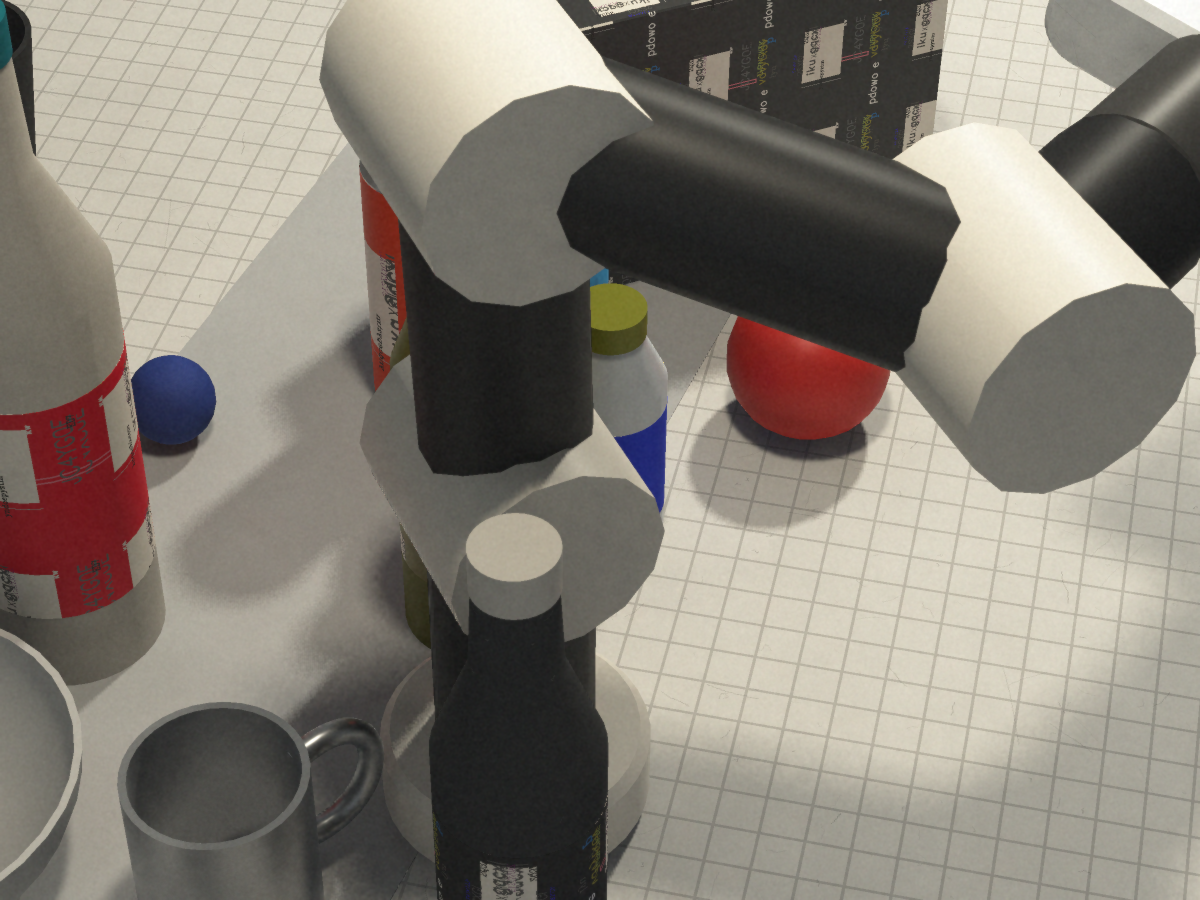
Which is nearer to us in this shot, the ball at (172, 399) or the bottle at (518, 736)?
the bottle
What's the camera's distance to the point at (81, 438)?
100.5 cm
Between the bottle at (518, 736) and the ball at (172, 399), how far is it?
37.0 cm
